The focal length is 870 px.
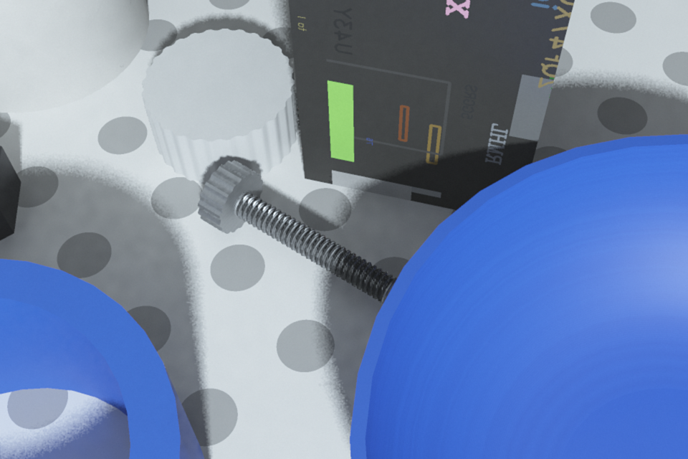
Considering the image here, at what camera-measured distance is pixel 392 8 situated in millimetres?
196

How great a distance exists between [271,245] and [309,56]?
0.058 meters

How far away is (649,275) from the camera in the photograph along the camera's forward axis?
22.2 cm

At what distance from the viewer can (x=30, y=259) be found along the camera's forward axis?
24.6 cm

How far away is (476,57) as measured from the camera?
7.90 inches

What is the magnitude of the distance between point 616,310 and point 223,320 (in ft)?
0.336

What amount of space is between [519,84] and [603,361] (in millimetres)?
73

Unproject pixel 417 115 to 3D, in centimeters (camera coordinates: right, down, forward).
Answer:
(1.9, -2.9, 22.3)

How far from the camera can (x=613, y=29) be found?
29.2cm

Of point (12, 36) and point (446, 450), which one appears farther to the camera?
point (12, 36)

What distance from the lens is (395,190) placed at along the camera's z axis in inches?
9.89

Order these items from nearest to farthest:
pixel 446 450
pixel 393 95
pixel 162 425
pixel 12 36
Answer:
pixel 162 425 → pixel 446 450 → pixel 393 95 → pixel 12 36

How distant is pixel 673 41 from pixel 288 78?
13.1 cm

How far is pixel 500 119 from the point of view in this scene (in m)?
0.216

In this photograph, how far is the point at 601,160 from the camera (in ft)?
0.679

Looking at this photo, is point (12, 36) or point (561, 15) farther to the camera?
point (12, 36)

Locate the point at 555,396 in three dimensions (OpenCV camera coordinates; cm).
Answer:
(5.2, 4.1, 21.5)
